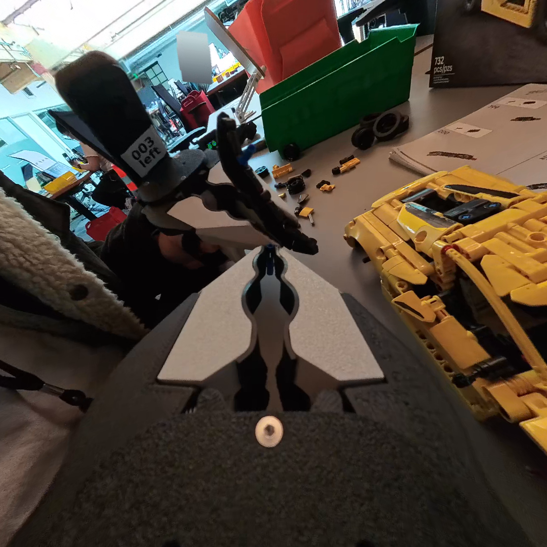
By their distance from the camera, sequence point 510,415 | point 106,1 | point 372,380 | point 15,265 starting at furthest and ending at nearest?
point 106,1, point 15,265, point 510,415, point 372,380

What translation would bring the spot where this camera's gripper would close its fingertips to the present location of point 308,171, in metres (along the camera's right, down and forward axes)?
(0.063, -0.165, 0.252)

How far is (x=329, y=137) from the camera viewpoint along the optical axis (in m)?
0.48

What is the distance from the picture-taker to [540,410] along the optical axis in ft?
0.31

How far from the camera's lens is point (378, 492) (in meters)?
0.04

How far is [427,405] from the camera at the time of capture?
58mm

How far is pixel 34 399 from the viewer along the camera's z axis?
0.610ft

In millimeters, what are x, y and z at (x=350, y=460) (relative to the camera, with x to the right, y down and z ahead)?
(15, 37, 45)

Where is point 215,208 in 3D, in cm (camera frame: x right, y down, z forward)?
(-5.5, -6.2, 21.7)

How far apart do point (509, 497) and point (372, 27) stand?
215.1 cm

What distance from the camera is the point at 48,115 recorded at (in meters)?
4.54

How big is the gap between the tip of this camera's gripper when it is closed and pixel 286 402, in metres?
0.12

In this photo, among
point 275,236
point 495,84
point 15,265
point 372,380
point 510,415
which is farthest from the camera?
point 495,84

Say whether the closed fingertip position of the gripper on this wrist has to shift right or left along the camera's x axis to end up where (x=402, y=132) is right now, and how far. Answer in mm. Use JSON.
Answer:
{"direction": "right", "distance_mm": 210}

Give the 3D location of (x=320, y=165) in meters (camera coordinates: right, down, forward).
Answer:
(0.085, -0.197, 0.417)

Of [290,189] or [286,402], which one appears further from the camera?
[290,189]

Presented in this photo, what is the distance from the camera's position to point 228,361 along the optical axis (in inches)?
2.69

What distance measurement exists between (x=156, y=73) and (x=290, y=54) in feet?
18.82

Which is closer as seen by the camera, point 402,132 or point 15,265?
point 15,265

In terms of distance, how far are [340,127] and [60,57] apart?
6.79m

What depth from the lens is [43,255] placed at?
0.626 ft

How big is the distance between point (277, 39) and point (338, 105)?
23.18 inches

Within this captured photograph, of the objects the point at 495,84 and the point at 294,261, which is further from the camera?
the point at 495,84

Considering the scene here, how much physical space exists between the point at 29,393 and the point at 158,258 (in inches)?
6.31

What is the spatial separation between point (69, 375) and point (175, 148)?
53.77 inches

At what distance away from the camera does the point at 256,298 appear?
107 mm

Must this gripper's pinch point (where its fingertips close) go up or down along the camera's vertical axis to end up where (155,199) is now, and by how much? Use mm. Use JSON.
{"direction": "up", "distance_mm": 48}
